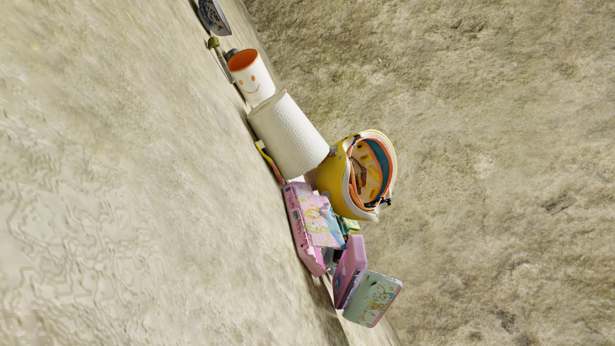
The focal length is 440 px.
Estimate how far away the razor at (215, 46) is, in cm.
94.0
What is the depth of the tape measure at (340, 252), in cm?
96.4
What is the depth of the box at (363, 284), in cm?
85.7
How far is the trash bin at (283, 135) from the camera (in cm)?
98.7
